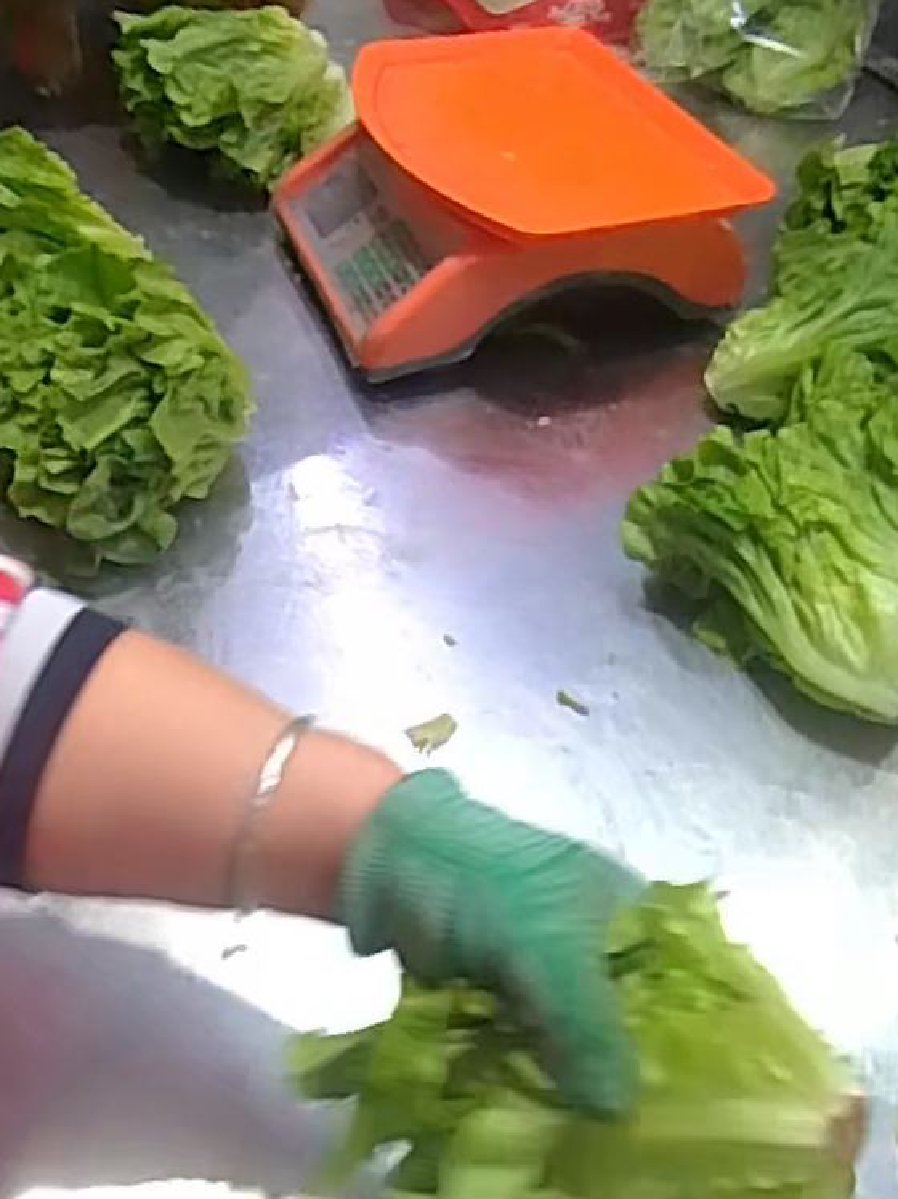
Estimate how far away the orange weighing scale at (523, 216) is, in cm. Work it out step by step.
Endpoints: (272, 191), (776, 191)
Actual size ≈ 37.6 cm
Size in the image = 776 − 272 = 504 px
Focal length ≈ 1110 px
Distance = focal length × actual size / size in the image = 1110 × 37.6 / 504 = 82.8 cm
